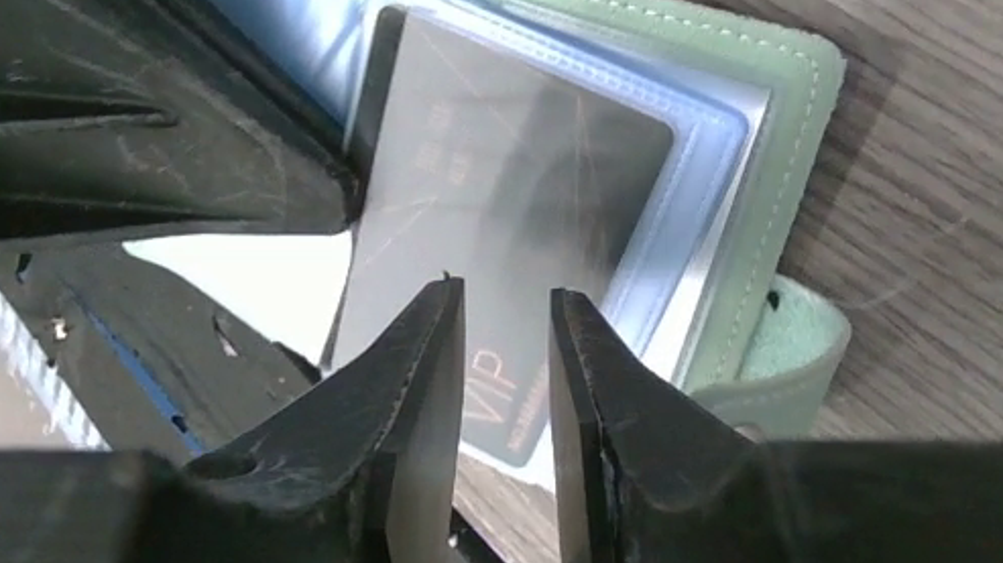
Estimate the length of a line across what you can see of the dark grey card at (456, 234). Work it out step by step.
True size ~ 4.8 cm
Edge pixels: (367, 194), (599, 299)
Apparent size = sqrt((599 - 367)**2 + (299 - 194)**2) = 255 px
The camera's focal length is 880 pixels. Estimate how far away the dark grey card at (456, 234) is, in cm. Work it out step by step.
Distance from the camera = focal length * true size / apparent size = 880 * 4.8 / 255 = 16.6 cm
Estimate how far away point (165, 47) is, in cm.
14.2
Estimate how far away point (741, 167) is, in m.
0.137
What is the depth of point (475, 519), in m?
0.211
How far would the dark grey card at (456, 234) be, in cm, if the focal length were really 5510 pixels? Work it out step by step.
Distance from the camera = focal length * true size / apparent size = 5510 * 4.8 / 255 = 103.7 cm
